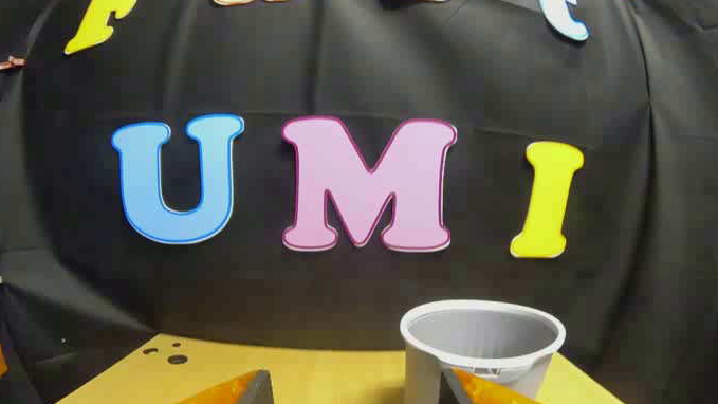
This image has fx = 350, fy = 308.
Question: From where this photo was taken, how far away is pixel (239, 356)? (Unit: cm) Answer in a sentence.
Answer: Seen from the camera, pixel (239, 356) lies at a depth of 71.5 cm.

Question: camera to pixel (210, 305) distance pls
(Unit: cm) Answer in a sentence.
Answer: The image puts pixel (210, 305) at a depth of 72.9 cm.

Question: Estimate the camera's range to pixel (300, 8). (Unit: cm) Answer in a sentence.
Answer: The depth of pixel (300, 8) is 68.5 cm.

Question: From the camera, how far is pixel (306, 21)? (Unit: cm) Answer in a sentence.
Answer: Pixel (306, 21) lies at roughly 68.8 cm from the camera.

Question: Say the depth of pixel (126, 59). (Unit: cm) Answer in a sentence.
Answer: From the lens, pixel (126, 59) is about 65.9 cm away.

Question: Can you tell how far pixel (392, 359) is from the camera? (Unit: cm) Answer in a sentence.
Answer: The distance from the camera to pixel (392, 359) is 73.9 cm.

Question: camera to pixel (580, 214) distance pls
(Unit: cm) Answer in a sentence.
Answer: In camera coordinates, pixel (580, 214) has a depth of 71.7 cm.

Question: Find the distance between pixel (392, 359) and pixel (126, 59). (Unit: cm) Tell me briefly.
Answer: Straight-line distance, pixel (392, 359) to pixel (126, 59): 111.3 cm.

